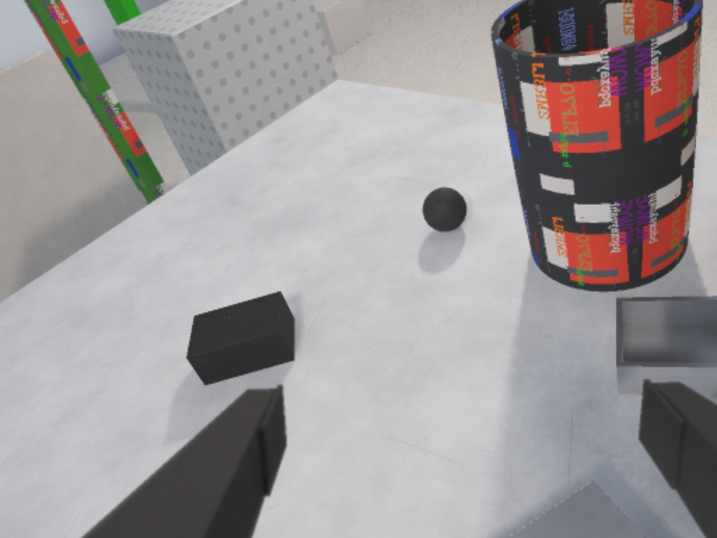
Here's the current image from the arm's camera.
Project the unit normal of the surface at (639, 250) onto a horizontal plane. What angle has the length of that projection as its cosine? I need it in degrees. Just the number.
2

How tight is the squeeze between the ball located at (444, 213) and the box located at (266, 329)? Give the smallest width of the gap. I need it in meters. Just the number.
0.142

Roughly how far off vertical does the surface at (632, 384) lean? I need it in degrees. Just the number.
0

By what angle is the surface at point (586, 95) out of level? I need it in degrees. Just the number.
90

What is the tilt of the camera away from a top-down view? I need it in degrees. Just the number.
53

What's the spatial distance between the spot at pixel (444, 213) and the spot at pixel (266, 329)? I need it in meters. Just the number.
0.181

